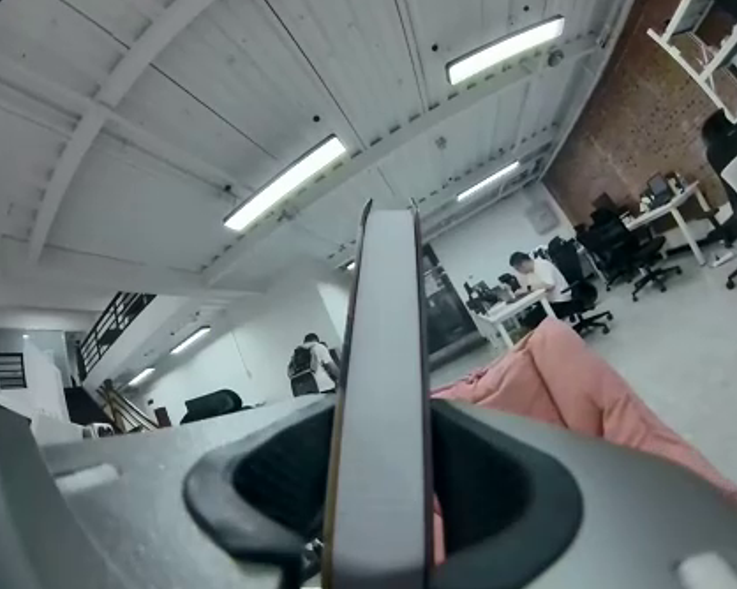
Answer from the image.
the seat near (596, 408) observed depth	494 mm
distant one of the surface at (365, 180), the surface at (288, 335)	The surface at (288, 335)
